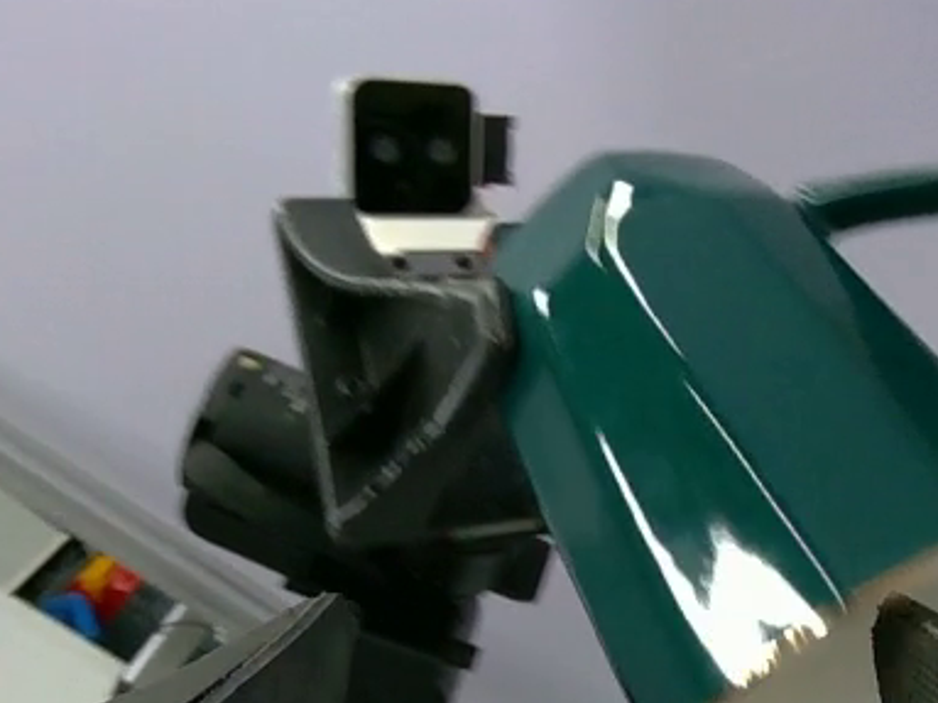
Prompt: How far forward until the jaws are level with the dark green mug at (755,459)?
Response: 1.0 centimeters.

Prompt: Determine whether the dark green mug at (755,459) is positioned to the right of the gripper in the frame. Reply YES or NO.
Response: YES.

